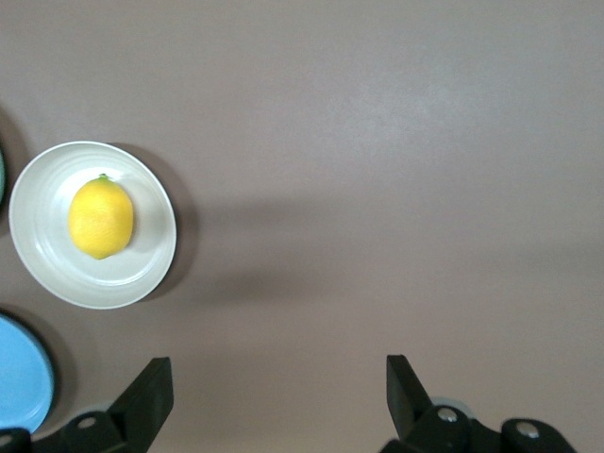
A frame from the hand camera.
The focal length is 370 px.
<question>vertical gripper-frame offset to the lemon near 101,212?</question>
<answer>Up 2.0 inches.</answer>
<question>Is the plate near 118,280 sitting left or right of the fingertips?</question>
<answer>Left.</answer>
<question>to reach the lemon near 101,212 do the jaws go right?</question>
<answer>No.</answer>
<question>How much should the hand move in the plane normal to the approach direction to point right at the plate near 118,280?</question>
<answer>Left 8.5 inches and down 1.5 inches.</answer>
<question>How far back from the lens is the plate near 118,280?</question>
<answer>About 17.7 inches.</answer>
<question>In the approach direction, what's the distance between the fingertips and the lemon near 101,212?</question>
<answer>About 8.8 inches.</answer>
